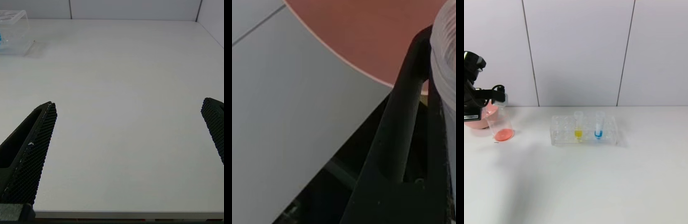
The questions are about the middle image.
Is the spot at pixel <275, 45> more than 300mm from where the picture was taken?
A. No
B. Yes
B
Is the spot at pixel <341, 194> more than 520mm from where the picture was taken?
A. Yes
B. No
A
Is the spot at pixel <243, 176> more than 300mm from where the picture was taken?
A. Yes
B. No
A
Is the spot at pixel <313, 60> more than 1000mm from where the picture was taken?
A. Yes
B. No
B
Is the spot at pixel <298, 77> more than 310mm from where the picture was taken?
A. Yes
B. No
A
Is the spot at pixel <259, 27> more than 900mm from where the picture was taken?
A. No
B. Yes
A
